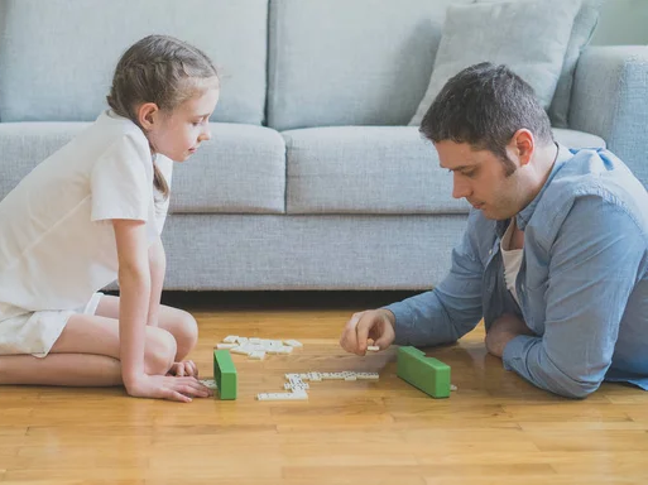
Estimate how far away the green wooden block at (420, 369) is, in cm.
204.9
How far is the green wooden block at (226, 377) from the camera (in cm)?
198.4
